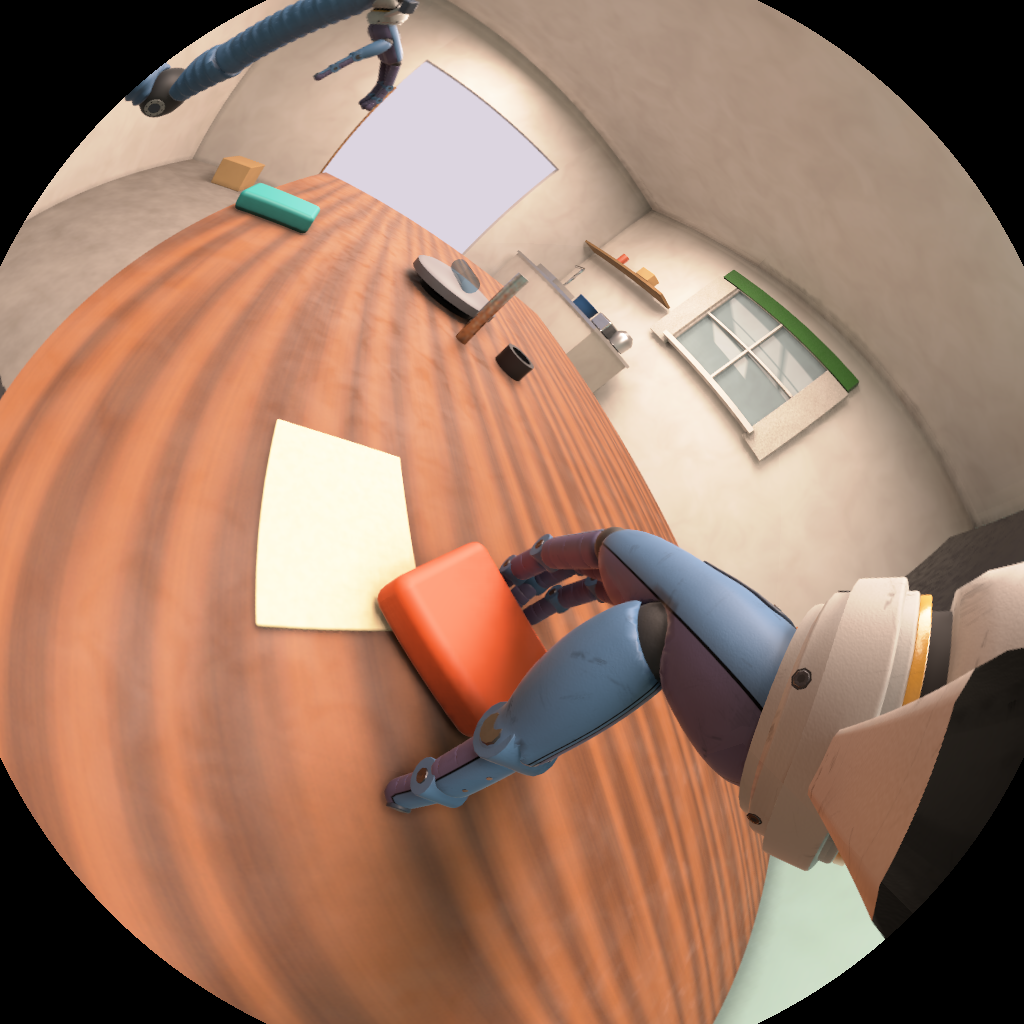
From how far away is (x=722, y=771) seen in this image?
5.0 centimetres

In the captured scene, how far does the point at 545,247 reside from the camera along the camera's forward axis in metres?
3.52

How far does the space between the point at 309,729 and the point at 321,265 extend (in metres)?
0.44

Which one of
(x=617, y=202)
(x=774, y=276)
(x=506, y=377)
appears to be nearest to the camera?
(x=506, y=377)

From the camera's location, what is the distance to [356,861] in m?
0.07

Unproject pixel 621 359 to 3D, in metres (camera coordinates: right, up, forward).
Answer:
(0.982, 1.367, 2.755)

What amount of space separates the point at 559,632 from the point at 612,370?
10.128 ft

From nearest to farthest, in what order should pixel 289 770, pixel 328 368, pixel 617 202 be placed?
pixel 289 770 → pixel 328 368 → pixel 617 202

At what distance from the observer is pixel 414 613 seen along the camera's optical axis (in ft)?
0.46

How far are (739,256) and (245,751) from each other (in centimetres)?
437.2

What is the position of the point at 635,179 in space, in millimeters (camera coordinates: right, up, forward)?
(1568, 4220, 2665)

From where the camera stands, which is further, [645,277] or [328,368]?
[645,277]

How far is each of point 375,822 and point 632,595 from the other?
139 millimetres

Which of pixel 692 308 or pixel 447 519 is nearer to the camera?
pixel 447 519

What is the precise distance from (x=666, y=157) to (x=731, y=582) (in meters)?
4.10

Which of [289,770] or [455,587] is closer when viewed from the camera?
[289,770]

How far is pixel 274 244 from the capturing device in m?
0.23

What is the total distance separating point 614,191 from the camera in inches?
112.95

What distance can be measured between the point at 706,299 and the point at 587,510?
345.2 centimetres

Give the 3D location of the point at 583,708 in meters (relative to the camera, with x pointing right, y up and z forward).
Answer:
(0.018, -0.050, 0.076)

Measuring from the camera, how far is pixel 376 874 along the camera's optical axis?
0.07 m

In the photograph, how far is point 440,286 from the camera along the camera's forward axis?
1.437 ft

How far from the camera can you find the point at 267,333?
0.18 m
